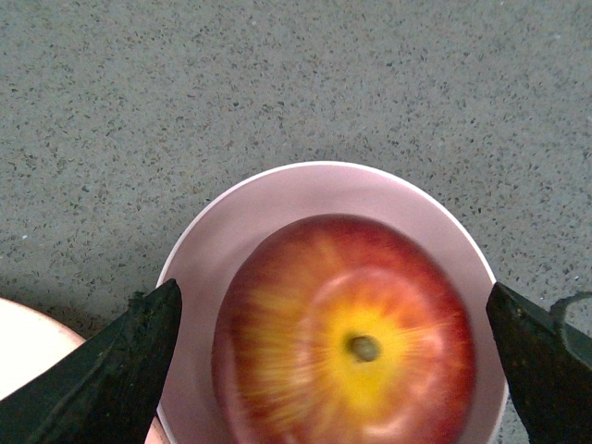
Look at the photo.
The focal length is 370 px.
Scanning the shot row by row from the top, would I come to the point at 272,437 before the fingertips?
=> no
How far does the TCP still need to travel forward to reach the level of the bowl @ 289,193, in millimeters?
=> about 53 millimeters
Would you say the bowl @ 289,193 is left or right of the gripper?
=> left
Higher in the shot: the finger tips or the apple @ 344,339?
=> the finger tips
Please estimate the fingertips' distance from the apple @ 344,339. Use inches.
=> about 0.6 inches
